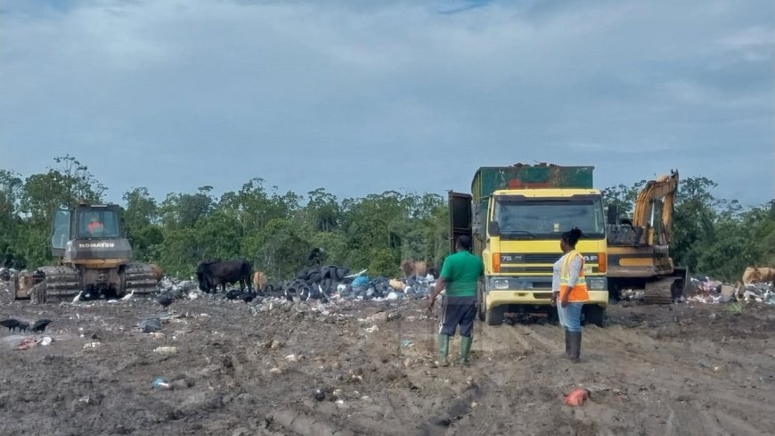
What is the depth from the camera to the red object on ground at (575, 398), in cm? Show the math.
Edges: (564, 397), (589, 397)
Actual span across the view ~ 24.5 cm
Span in pixels = 589 - 564 = 25 px
Focal length ~ 850 px
Depth = focal length * actual span / span in pixels = 850 * 24.5 / 25 = 833.0 cm
